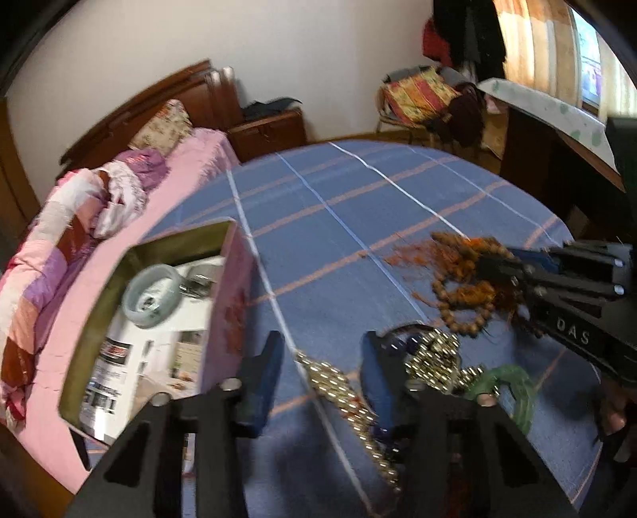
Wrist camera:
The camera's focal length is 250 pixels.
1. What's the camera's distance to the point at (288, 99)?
1481 millimetres
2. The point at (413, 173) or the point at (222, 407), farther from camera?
the point at (413, 173)
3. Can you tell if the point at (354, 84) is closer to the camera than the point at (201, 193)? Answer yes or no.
no
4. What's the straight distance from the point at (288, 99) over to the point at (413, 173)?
1716 millimetres
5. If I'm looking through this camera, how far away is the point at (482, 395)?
64 millimetres
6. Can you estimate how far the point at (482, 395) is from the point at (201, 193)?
403 millimetres
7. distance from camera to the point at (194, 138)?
1249 millimetres
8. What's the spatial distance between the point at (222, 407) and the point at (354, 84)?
2242 millimetres
